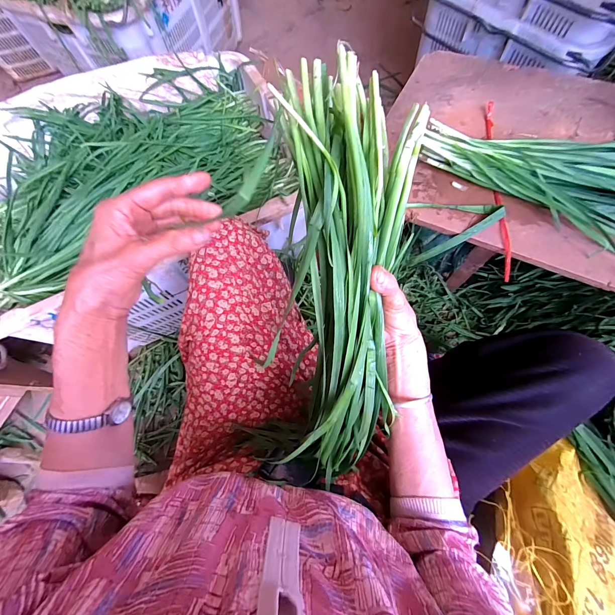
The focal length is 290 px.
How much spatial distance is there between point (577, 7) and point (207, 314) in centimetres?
100.7

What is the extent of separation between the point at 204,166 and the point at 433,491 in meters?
0.689

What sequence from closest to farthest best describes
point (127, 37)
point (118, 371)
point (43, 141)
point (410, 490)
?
point (118, 371) → point (410, 490) → point (43, 141) → point (127, 37)

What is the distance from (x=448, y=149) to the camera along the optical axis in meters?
0.468

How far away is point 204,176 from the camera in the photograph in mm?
266

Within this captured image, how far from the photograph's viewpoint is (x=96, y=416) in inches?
10.57

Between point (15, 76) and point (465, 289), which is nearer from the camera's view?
point (465, 289)

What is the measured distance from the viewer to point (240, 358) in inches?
16.65

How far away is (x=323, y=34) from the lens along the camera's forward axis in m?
1.317

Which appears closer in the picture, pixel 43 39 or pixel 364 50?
pixel 43 39

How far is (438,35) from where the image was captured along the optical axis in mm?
845

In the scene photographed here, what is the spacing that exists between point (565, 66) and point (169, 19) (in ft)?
3.587

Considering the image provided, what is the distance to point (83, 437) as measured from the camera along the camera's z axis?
280 mm

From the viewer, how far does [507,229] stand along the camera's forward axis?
453 mm

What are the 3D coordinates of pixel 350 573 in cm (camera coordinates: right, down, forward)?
(3.0, 18.3, 19.9)

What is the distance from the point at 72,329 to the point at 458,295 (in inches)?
33.66

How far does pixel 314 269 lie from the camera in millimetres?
264

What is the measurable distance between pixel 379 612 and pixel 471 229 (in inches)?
18.55

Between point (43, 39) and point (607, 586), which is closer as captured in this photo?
point (607, 586)

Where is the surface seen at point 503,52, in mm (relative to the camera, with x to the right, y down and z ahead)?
(511, -667, 757)

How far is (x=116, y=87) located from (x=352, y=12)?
1352 millimetres

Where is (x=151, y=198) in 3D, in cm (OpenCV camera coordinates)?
(-13.2, -9.3, 24.6)

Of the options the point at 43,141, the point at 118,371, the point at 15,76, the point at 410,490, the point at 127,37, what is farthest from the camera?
the point at 15,76
